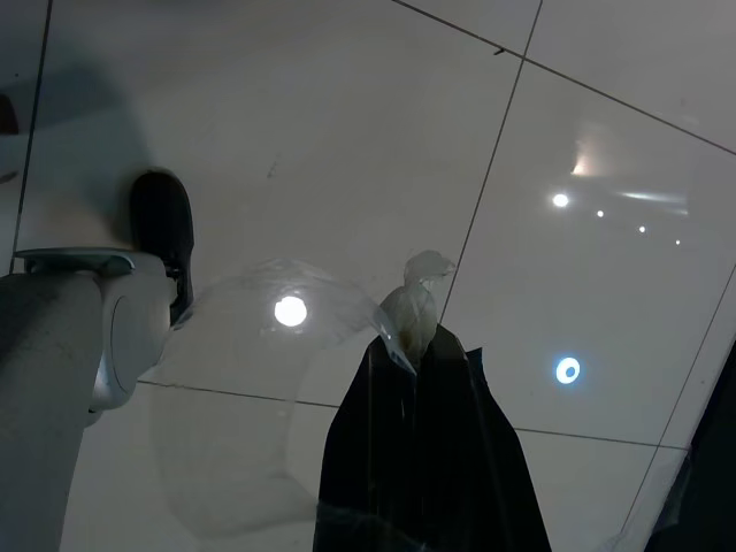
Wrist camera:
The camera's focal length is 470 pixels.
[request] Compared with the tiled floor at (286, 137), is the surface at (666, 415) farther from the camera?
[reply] yes
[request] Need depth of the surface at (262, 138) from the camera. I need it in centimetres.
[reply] 57.7 cm
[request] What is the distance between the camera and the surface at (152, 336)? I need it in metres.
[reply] 0.323 m
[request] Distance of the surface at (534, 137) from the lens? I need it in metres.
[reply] 0.683 m
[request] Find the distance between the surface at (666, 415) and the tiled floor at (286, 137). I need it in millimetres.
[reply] 874 mm
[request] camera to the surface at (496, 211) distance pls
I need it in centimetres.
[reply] 69.5 cm
